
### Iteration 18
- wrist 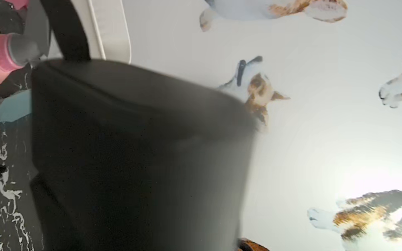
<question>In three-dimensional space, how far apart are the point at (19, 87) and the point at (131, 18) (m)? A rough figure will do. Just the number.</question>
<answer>0.42</answer>

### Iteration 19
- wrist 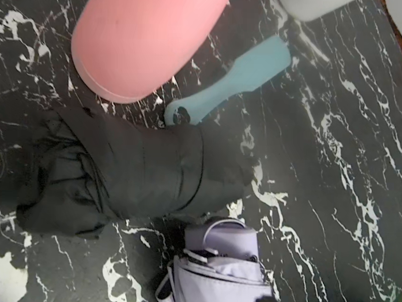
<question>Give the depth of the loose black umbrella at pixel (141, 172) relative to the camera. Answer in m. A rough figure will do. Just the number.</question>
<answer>0.19</answer>
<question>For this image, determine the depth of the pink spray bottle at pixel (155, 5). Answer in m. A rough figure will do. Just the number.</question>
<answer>0.17</answer>
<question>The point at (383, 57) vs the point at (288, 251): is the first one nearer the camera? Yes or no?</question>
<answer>no</answer>

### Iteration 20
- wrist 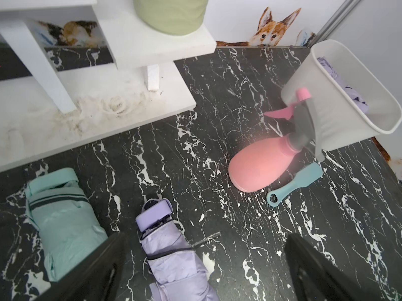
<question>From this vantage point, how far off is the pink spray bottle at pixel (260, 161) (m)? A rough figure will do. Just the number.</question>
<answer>0.27</answer>
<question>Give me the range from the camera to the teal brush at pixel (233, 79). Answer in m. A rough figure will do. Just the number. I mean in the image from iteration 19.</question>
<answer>0.32</answer>
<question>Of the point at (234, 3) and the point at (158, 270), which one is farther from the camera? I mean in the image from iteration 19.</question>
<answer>point at (234, 3)</answer>
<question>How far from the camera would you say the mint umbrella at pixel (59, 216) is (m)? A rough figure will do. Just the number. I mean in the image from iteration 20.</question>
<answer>0.22</answer>
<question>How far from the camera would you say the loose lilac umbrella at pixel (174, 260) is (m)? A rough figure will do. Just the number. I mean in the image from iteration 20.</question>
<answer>0.23</answer>
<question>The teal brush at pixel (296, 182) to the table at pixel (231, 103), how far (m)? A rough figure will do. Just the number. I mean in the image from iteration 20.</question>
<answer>0.24</answer>
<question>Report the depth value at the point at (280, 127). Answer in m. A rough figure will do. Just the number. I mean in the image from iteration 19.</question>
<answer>0.37</answer>
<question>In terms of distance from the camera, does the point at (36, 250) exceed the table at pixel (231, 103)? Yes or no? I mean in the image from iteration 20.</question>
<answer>no</answer>
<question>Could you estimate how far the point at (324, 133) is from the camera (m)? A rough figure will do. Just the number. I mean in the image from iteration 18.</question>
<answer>0.76</answer>
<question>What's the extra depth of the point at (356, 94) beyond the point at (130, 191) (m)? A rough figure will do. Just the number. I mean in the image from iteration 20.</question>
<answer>0.08</answer>
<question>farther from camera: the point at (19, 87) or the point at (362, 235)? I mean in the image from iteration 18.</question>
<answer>point at (362, 235)</answer>
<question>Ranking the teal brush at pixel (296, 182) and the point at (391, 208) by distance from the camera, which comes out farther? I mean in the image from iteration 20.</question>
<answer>point at (391, 208)</answer>
